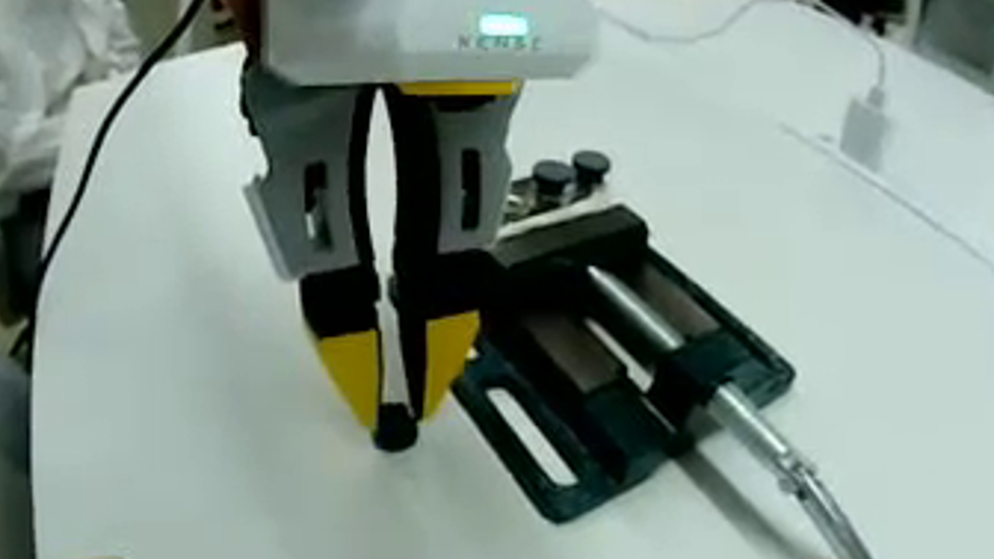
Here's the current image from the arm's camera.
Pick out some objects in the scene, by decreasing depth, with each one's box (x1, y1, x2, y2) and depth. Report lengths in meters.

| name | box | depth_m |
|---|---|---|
| black metal knob | [571, 151, 612, 195] | 0.273 |
| black metal knob | [532, 160, 574, 207] | 0.265 |

